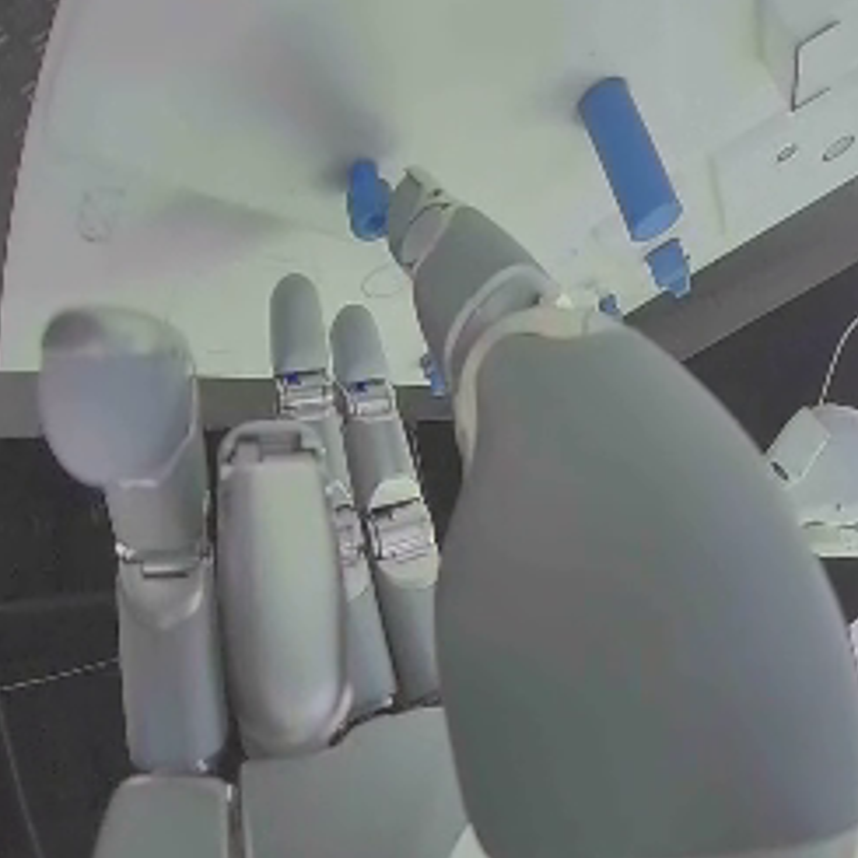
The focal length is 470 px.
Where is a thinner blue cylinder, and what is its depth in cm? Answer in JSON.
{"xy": [649, 204], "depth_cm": 11.8}
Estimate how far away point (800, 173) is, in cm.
23.9
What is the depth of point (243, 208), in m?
0.13
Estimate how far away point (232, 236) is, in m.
0.14
